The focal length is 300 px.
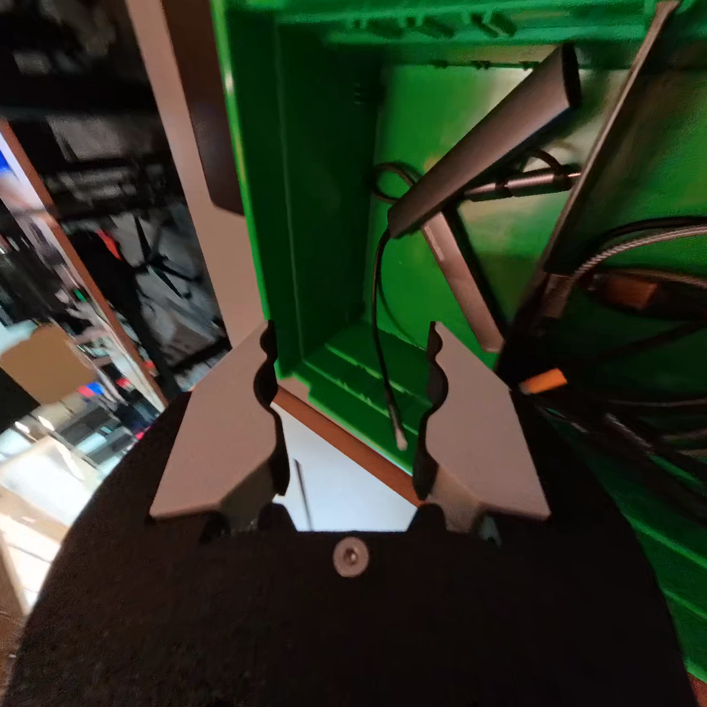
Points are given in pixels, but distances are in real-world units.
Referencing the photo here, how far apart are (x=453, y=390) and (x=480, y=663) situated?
0.062 metres

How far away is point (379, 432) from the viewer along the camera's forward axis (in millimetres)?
210

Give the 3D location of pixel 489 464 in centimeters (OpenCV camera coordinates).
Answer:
(3.2, 2.6, 7.0)

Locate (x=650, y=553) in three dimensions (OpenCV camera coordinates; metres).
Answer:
(0.159, 0.107, 0.158)

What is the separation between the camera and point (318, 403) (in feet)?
0.750

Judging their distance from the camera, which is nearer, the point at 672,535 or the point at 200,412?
the point at 200,412

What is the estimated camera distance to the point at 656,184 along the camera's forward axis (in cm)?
13.3

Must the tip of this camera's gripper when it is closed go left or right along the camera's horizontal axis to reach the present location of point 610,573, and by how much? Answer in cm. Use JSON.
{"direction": "right", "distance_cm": 4.5}

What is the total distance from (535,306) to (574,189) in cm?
9.5

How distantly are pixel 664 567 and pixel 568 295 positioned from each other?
150 millimetres

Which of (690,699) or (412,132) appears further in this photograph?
(412,132)

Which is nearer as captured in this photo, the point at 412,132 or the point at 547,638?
the point at 547,638

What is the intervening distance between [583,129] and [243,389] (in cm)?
18.9

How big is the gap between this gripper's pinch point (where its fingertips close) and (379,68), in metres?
0.156

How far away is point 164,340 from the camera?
3742mm

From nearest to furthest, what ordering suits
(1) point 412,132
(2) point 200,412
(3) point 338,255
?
1. (2) point 200,412
2. (1) point 412,132
3. (3) point 338,255

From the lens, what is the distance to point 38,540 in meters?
4.502

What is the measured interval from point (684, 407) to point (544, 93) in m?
0.167

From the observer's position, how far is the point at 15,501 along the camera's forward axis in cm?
453.0

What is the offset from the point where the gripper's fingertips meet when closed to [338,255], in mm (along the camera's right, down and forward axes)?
(-12, -62, 78)

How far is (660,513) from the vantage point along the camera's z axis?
169 mm

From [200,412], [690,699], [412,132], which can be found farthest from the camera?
[412,132]

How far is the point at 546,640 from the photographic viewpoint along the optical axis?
4.1 cm

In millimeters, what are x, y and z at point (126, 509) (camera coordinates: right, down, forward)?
(-46, 32, 60)

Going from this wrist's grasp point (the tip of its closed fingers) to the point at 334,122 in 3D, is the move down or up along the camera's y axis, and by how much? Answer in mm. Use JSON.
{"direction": "up", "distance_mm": 120}

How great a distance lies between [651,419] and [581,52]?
19.5cm

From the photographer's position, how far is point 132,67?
57.47 inches
